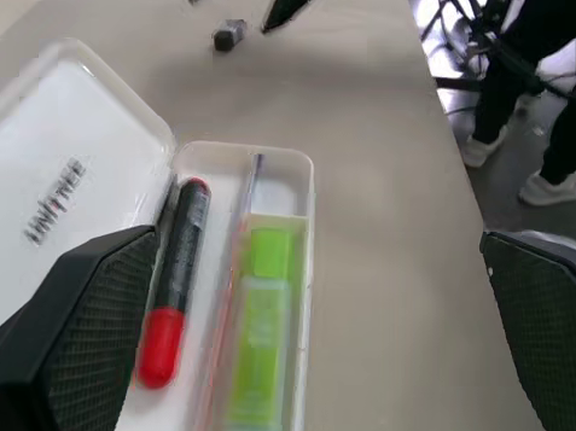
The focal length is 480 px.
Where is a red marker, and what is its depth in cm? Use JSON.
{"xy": [164, 321], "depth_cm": 21.0}
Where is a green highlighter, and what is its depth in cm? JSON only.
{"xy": [254, 412], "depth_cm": 19.3}
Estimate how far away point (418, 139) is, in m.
0.349
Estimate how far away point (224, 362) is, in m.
0.212
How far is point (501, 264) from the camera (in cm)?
9.5
